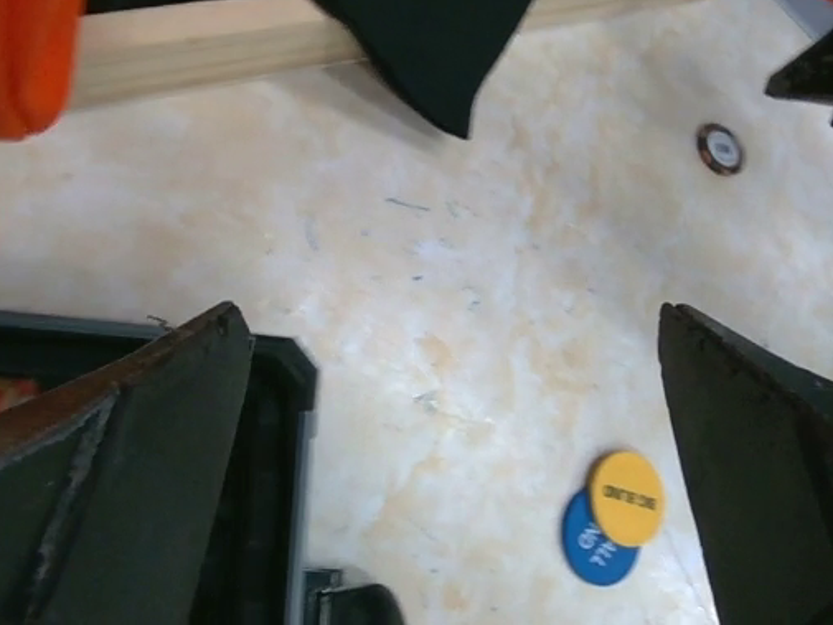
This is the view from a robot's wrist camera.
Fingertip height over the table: 19.2 cm
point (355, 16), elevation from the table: 5.9 cm
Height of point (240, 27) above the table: 5.3 cm
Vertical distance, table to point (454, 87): 3.3 cm
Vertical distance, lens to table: 32.4 cm
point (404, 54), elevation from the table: 4.7 cm
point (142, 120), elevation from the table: 0.0 cm
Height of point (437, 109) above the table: 3.0 cm
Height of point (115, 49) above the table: 5.2 cm
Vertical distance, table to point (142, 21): 5.4 cm
